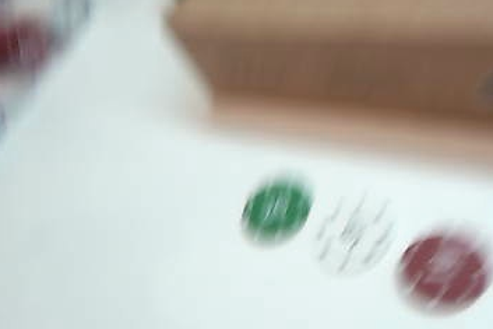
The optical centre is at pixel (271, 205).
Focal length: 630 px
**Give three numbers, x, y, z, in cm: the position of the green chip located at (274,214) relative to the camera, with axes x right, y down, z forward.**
0.1, 0.5, 33.9

